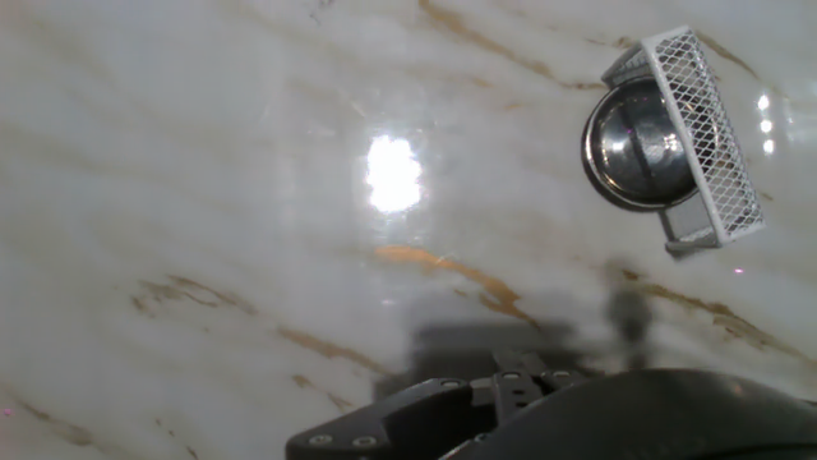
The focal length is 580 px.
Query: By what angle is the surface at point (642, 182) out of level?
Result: 14°.
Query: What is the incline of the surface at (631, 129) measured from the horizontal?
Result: 9°.
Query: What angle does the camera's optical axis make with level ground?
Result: 88°.
